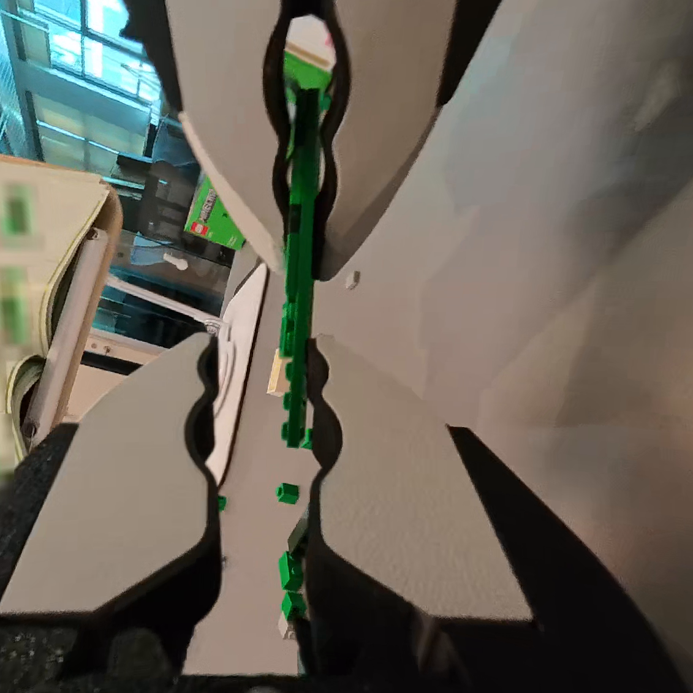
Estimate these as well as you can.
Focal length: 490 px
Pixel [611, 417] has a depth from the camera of 12.9cm.
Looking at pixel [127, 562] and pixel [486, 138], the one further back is pixel [486, 138].
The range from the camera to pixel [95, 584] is 5.9cm.
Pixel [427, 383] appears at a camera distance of 19.6cm.
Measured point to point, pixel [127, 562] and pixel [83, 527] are 1.0cm apart.
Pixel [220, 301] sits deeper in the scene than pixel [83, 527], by 401.3cm.
